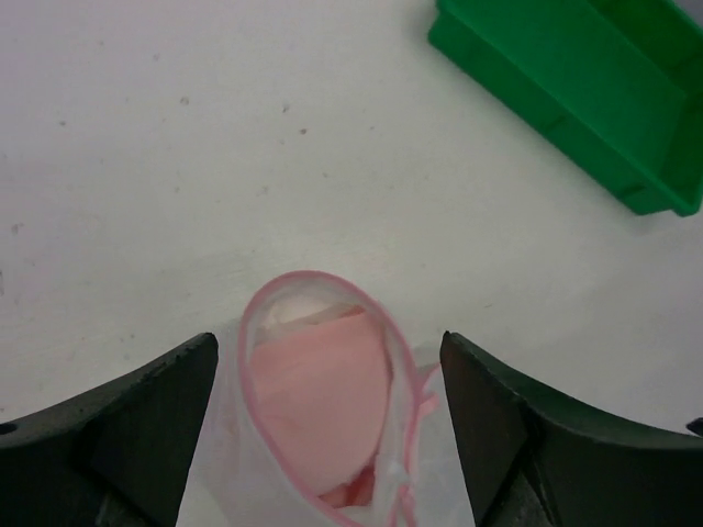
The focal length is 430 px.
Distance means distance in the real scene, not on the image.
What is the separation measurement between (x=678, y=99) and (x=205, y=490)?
2.427 ft

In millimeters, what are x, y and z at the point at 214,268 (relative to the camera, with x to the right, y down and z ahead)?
(-122, 1, 363)

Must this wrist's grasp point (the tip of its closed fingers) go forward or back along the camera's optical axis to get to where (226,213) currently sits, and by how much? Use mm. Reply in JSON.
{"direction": "forward", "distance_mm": 226}

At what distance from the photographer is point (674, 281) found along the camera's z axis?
1.738 feet

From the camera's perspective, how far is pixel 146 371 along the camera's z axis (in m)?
0.105

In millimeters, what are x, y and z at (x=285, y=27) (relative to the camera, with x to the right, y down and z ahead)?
(-73, -237, 421)

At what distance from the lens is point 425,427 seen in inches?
15.66

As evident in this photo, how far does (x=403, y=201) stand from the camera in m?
0.429

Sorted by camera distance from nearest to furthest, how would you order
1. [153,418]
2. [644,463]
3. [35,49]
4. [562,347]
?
[644,463]
[153,418]
[35,49]
[562,347]

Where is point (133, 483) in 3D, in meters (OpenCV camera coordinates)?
(-0.046, 0.045, 0.087)

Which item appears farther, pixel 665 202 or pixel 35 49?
pixel 665 202

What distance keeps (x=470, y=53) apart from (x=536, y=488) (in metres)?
0.470

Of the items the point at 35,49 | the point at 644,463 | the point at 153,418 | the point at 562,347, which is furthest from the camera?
the point at 562,347

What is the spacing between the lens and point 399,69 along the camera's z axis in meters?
0.455

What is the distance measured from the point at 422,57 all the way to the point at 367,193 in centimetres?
17.6

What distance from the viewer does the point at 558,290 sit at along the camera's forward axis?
47.1 centimetres

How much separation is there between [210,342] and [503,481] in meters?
0.095

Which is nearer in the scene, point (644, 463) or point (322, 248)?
point (644, 463)

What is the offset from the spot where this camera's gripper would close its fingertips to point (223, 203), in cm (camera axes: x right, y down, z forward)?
(-11.0, -8.0, 22.7)

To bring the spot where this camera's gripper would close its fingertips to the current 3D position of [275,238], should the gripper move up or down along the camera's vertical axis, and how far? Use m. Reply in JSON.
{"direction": "up", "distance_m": 0.050}

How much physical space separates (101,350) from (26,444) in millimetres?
309

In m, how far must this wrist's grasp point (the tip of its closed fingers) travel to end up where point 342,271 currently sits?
0.251

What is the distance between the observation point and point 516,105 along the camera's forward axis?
1.579 ft

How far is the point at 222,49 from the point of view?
0.398m

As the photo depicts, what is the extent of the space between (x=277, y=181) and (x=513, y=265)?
0.854 feet

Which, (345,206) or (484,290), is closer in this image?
(345,206)

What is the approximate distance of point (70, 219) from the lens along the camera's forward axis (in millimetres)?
336
